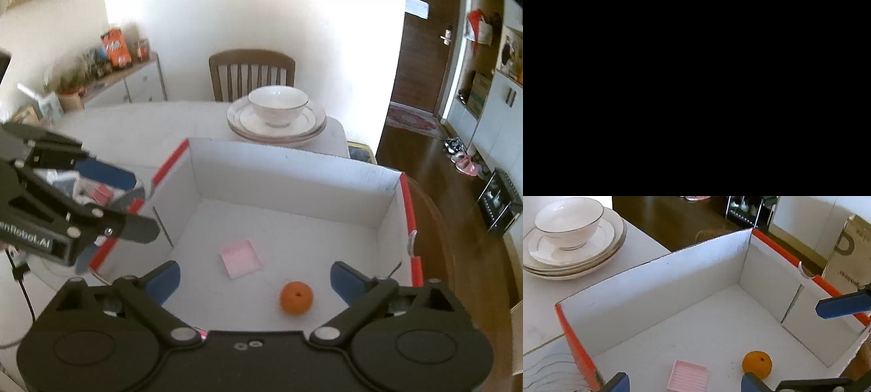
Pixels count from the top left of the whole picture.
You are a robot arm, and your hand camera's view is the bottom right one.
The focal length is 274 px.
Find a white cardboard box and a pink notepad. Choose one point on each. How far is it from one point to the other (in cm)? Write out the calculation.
White cardboard box: at (652, 285), depth: about 31.4 cm
Pink notepad: at (689, 385), depth: about 30.8 cm
Difference in the image plane: about 12.3 cm
Depth difference = 31.4 - 30.8 = 0.6 cm
Total distance = sqrt(difference in the image plane^2 + depth difference^2) = sqrt(12.3^2 + 0.6^2) = 12.3 cm
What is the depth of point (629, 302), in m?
0.306
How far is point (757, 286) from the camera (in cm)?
40.3
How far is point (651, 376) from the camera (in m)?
0.315
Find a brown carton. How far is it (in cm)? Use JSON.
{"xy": [867, 259], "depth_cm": 131.3}
